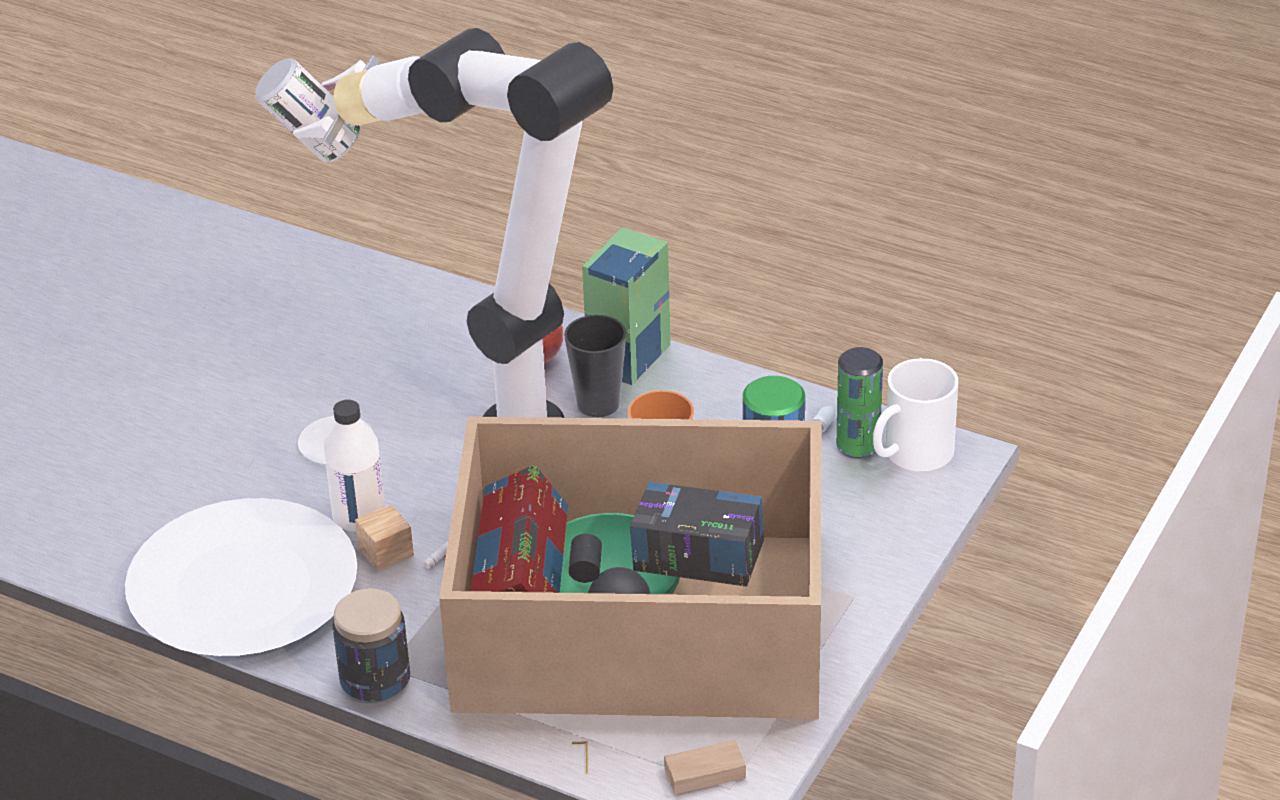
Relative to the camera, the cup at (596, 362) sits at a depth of 10.9ft.
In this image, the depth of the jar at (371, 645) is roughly 9.8ft.
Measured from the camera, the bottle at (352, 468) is 10.4ft away.
